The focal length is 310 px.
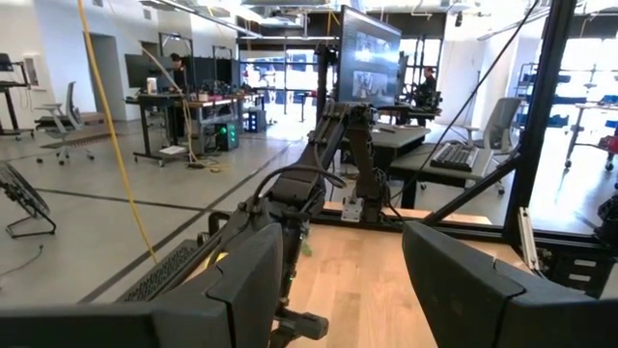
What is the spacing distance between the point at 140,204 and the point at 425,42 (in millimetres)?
4812

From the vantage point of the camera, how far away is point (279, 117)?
226.84 inches

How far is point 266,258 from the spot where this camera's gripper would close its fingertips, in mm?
36

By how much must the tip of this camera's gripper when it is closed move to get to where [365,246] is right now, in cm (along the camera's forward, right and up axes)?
(66.2, 12.3, -15.2)

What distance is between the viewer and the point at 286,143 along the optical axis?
5507 mm

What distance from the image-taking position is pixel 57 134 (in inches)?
158.51

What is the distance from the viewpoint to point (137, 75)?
12.699ft

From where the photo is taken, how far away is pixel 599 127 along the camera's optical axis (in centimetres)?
421.3

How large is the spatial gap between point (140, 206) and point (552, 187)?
4.622m

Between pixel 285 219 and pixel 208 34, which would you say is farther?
pixel 208 34

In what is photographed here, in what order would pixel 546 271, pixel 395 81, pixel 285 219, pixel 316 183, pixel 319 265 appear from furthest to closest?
1. pixel 395 81
2. pixel 546 271
3. pixel 319 265
4. pixel 316 183
5. pixel 285 219

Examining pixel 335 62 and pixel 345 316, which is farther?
pixel 335 62

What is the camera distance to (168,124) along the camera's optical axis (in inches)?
178.47

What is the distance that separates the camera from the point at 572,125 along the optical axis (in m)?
4.350

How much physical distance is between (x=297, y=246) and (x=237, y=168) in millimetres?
3884

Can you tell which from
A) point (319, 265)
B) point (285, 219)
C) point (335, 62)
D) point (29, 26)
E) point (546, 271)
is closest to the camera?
point (285, 219)

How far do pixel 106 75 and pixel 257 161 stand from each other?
3176 millimetres

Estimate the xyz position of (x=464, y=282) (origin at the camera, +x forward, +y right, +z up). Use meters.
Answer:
(0.069, 0.034, -0.023)

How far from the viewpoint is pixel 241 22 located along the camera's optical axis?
5.491m

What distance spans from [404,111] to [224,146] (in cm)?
301.5

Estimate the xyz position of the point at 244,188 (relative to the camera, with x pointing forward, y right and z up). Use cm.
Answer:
(353.5, -75.1, -12.0)

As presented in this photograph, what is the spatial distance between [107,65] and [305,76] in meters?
3.350

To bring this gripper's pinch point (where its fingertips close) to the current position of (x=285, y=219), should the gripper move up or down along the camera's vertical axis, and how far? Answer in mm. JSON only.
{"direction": "down", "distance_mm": 38}

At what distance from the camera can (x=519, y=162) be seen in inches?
29.29

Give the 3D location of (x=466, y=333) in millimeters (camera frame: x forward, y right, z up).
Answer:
(70, 35, -35)

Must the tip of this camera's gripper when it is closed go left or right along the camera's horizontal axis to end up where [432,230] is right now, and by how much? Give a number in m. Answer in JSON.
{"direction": "right", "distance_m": 0.027}

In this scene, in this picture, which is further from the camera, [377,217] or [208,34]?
[208,34]
